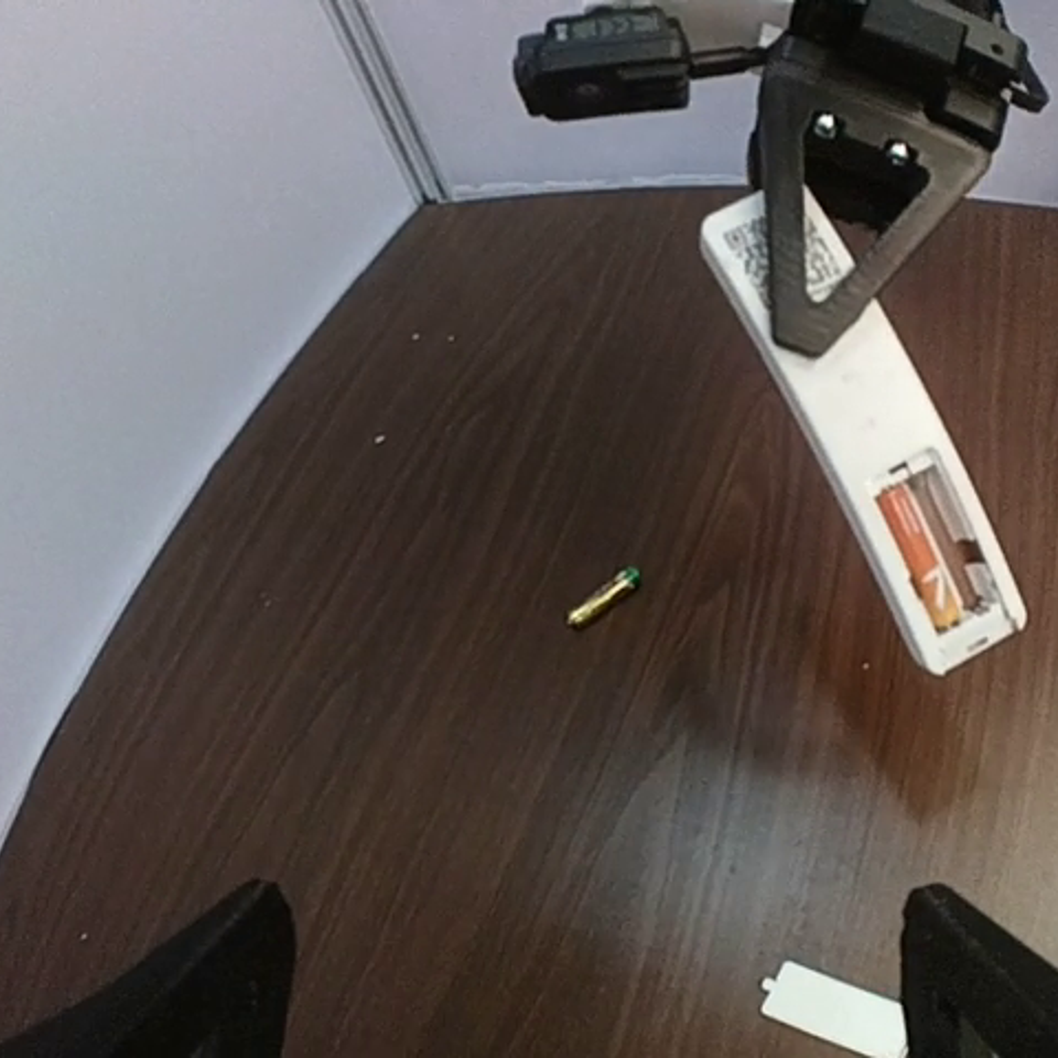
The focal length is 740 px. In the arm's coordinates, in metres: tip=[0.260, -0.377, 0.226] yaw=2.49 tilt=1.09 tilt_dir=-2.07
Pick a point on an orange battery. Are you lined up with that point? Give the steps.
Orange battery: at (933, 585)
Spot straight below the gripper: (741, 994)
Gap right in the image: about 0.077 m
Gap up in the image: about 0.097 m
Image right, in the arm's axes = (cos(yaw), sin(yaw)) = (cos(2.49), sin(2.49)) = (-0.795, 0.606)
Image up, in the arm's axes = (-sin(yaw), cos(yaw)) = (-0.606, -0.795)
Move = gap right * image right + gap up * image up = 0.077 * (-0.795, 0.606) + 0.097 * (-0.606, -0.795) = (-0.120, -0.030) m
Goal = tip + move = (0.260, -0.377) + (-0.120, -0.030) = (0.140, -0.407) m
Distance to move = sqrt((-0.120)^2 + (-0.030)^2) = 0.124 m
Lined up (within 0.02 m)? 0.124 >= 0.02, so no
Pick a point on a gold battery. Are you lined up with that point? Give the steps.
Gold battery: at (629, 578)
Spot straight below the gripper: (741, 994)
Gap right in the image: about -0.040 m
Gap up in the image: about 0.202 m
Image right, in the arm's axes = (cos(yaw), sin(yaw)) = (cos(2.49), sin(2.49)) = (-0.795, 0.606)
Image up, in the arm's axes = (-sin(yaw), cos(yaw)) = (-0.606, -0.795)
Move = gap right * image right + gap up * image up = -0.040 * (-0.795, 0.606) + 0.202 * (-0.606, -0.795) = (-0.091, -0.185) m
Goal = tip + move = (0.260, -0.377) + (-0.091, -0.185) = (0.169, -0.562) m
Distance to move = sqrt((-0.091)^2 + (-0.185)^2) = 0.206 m
Lined up (within 0.02 m)? 0.206 >= 0.02, so no
